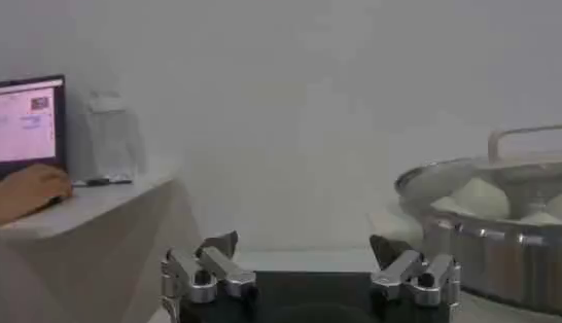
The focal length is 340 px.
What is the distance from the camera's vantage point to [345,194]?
758mm

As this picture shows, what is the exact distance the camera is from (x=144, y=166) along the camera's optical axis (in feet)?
2.80

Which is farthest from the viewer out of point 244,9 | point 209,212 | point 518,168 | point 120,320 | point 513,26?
point 120,320

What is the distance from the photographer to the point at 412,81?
0.68 meters

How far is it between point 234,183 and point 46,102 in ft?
1.67

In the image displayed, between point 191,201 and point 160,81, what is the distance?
0.974ft

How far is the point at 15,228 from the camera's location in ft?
1.66

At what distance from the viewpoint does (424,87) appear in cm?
67.5

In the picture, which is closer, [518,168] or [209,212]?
[518,168]

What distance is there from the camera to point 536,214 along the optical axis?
450 millimetres

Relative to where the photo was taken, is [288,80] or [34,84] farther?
[34,84]

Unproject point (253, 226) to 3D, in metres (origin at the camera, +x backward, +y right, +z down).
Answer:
(-0.823, -0.065, 0.157)

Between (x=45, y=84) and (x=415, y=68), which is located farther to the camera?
(x=45, y=84)

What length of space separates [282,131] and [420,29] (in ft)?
1.14

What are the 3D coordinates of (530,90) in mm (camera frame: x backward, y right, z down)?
(-626, 473, -135)

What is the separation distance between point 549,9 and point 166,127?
32.01 inches

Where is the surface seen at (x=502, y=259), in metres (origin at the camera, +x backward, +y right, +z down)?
(-0.272, 0.181, 0.080)

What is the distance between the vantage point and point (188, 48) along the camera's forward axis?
773 millimetres

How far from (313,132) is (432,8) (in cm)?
33.7

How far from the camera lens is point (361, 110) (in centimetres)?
71.4

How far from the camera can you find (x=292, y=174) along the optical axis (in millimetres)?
777

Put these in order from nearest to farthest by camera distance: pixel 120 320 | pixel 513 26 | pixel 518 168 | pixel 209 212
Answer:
pixel 518 168, pixel 513 26, pixel 209 212, pixel 120 320

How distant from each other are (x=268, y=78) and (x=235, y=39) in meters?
0.11
